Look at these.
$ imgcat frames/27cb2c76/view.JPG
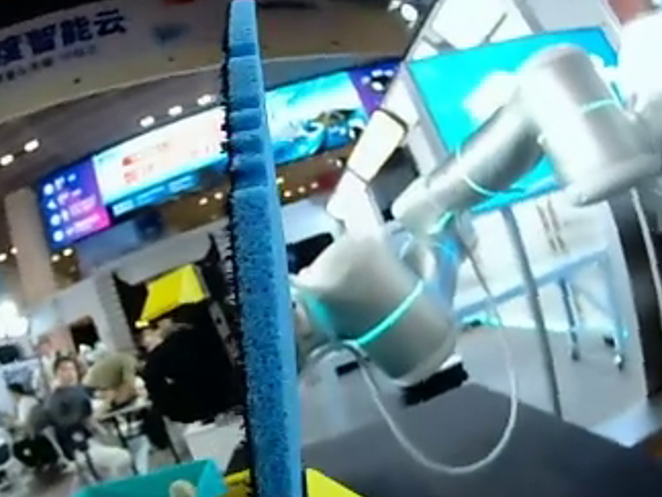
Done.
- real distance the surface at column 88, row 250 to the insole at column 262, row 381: 7.23 m
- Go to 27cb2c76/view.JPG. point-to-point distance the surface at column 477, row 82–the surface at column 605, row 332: 2.35 m
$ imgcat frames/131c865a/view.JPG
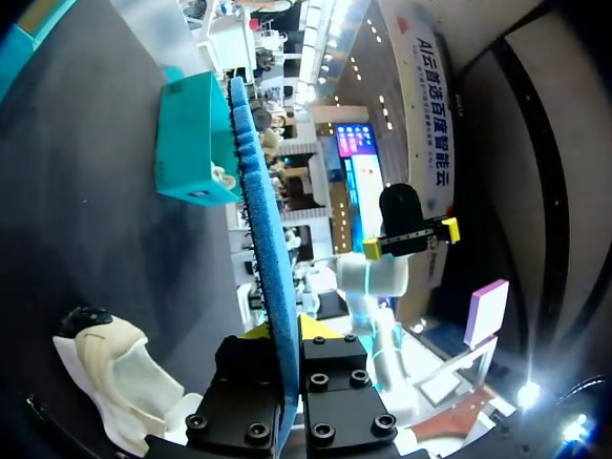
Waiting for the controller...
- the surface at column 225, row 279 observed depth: 0.88 m
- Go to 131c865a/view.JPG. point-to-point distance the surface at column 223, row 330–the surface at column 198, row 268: 0.28 m
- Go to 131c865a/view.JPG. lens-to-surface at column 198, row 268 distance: 0.61 m
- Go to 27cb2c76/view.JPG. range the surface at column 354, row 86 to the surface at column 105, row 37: 3.87 m
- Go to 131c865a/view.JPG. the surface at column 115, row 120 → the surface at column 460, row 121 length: 6.88 m
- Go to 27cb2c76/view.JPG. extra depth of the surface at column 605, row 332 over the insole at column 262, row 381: 2.77 m
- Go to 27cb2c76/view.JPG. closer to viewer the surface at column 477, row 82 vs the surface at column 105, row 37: the surface at column 477, row 82
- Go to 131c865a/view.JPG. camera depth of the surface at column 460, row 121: 4.50 m
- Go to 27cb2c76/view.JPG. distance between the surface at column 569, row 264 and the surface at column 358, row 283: 2.34 m
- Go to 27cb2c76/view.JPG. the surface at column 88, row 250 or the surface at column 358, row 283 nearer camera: the surface at column 358, row 283
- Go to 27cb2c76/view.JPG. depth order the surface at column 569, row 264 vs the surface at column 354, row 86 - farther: the surface at column 354, row 86
